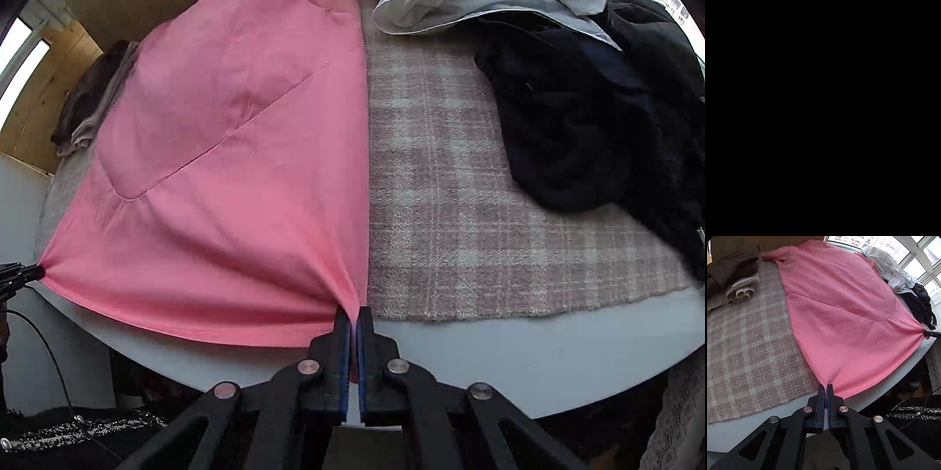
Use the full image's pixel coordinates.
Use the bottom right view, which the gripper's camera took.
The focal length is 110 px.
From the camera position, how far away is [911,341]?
25.4 centimetres

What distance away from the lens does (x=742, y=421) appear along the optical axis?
122 millimetres

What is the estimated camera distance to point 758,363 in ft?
0.533

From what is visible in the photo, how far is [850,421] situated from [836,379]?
10.8 cm

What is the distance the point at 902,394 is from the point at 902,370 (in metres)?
0.805

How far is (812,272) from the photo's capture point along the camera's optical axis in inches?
9.29

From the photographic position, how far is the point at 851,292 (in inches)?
9.64

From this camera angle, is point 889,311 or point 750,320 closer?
point 750,320

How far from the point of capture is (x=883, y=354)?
0.222 meters

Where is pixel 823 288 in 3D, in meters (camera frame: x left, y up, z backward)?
(0.001, 0.151, -0.228)

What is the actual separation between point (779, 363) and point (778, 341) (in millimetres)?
41

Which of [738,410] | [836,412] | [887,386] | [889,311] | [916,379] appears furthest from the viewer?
[916,379]

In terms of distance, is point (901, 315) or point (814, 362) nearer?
point (814, 362)

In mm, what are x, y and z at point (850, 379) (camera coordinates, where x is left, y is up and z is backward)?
(-44, -43, -177)

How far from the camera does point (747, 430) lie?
11.9 cm

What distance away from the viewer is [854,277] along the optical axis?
260 mm

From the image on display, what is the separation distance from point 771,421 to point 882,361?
0.734 ft
